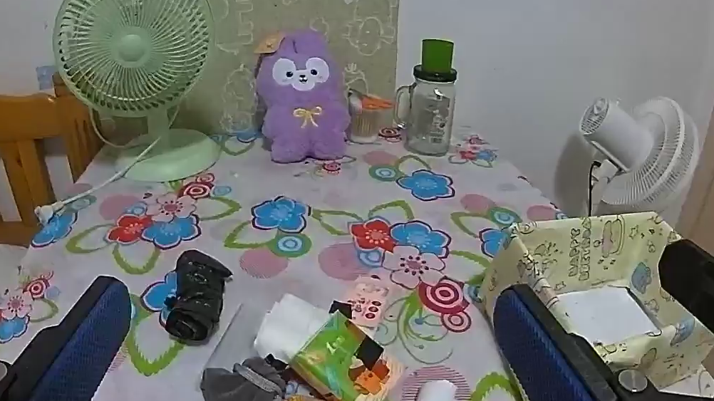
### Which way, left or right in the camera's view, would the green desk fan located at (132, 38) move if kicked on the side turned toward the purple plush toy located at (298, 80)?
left

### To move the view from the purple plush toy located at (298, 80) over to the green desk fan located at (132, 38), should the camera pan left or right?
left

